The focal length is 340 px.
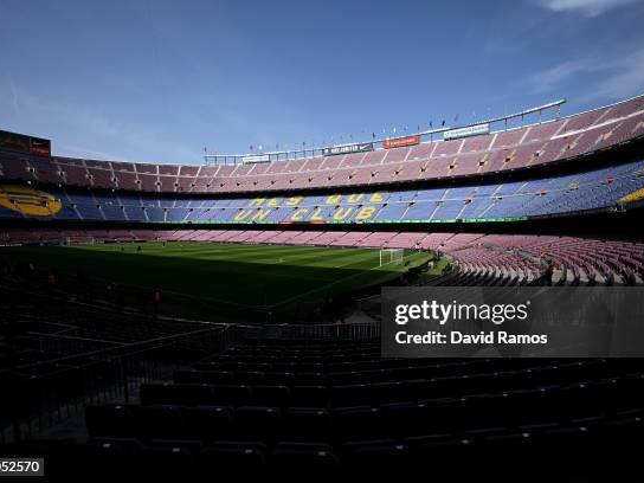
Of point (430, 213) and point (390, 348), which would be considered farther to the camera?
point (430, 213)

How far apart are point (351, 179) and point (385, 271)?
46.3 metres

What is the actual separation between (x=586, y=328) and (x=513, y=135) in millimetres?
65955

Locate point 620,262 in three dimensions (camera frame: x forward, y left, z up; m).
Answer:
(17.77, -15.58, -1.09)

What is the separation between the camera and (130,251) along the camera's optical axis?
157 feet

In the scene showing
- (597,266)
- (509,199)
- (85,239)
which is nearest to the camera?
(597,266)

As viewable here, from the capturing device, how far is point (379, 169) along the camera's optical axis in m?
73.8

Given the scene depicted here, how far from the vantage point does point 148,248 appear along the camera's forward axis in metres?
53.9

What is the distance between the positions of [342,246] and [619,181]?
35133 millimetres

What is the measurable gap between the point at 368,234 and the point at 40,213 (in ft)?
205

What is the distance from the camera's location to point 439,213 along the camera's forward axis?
58.1 m

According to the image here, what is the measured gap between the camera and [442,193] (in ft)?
209

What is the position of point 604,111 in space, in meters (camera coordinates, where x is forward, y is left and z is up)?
(50.71, -42.04, 19.30)

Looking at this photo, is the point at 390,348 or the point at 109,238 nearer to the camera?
the point at 390,348

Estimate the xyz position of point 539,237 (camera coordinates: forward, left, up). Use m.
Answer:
(42.37, -27.12, 0.51)

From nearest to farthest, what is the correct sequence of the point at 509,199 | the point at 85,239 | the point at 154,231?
the point at 509,199 → the point at 85,239 → the point at 154,231

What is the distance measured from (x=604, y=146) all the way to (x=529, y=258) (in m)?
27.2

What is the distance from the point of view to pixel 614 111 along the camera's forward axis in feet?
158

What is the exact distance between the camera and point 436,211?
59.0 meters

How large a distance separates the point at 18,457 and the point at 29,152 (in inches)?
3594

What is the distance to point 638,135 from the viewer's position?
119ft

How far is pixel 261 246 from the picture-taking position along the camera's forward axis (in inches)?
2226

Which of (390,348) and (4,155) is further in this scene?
(4,155)
